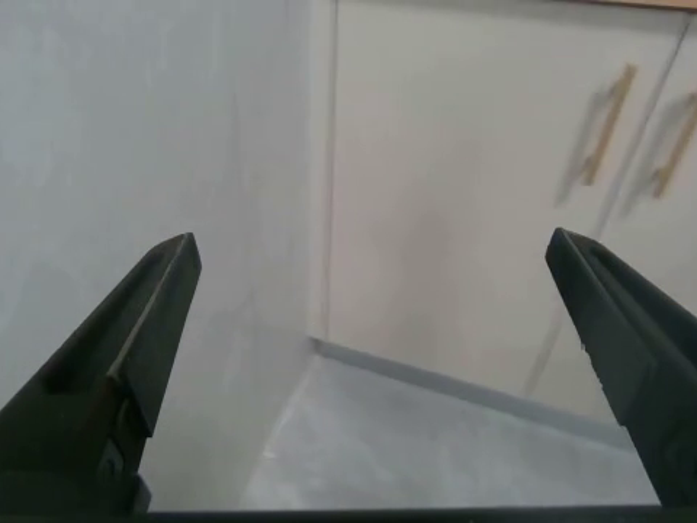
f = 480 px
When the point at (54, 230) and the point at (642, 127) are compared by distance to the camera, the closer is the point at (54, 230).
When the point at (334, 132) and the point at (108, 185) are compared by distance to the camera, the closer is the point at (108, 185).
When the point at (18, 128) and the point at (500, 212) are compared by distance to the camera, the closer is the point at (18, 128).
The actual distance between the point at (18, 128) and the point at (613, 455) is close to 109.2 centimetres.
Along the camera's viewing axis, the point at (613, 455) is 93.4 centimetres out.
